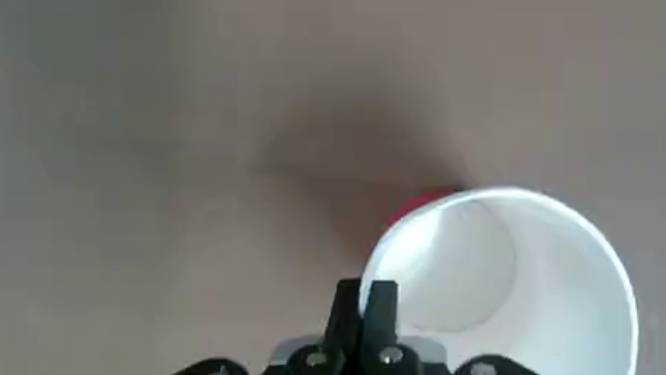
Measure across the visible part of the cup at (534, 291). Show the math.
Actual span: about 7.3 cm
Edges: (374, 248), (637, 320)
Apparent span = sqrt((637 - 374)^2 + (320 - 248)^2) = 273 px
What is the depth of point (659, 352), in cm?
22.6
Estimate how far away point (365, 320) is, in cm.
12.7
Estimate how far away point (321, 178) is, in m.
0.22
